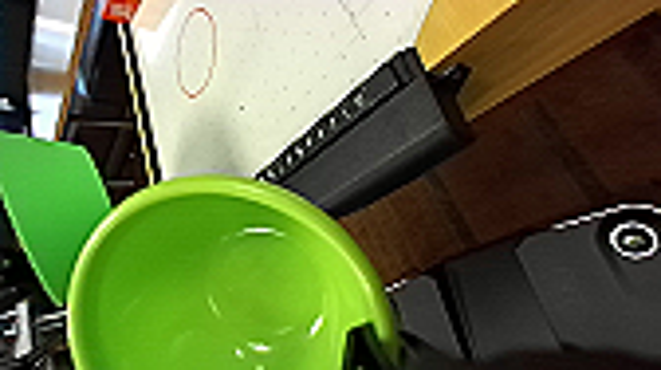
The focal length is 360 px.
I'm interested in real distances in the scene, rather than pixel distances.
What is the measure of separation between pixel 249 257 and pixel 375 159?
0.433 feet

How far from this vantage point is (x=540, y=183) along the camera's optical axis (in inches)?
34.82

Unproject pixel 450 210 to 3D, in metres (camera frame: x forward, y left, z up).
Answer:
(1.056, -0.359, -0.077)

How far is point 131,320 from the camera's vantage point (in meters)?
0.160

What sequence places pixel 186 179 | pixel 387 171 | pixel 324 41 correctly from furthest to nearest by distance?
pixel 324 41, pixel 387 171, pixel 186 179

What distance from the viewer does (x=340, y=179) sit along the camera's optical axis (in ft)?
0.958

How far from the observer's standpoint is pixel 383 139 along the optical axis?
0.847ft

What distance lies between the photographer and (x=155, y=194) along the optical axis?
133 millimetres

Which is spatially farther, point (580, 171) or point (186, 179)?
point (580, 171)

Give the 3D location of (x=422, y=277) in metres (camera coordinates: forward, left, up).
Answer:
(0.822, -0.215, -0.215)

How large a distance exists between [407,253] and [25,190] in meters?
1.027

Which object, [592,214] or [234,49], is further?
[592,214]

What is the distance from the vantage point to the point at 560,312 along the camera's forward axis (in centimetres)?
60.6

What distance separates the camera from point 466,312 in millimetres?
764

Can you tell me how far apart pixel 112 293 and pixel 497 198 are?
97.3 cm

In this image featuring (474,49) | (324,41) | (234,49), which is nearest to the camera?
(474,49)

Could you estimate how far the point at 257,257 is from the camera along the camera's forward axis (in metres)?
0.170

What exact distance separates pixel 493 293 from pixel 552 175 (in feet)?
1.183

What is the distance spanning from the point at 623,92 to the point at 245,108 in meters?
0.818

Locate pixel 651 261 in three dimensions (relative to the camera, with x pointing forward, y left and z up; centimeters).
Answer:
(52.0, -47.1, -11.3)

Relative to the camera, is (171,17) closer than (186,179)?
No

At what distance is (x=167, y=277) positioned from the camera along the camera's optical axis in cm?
16.2

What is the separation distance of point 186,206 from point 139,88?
27.74 inches
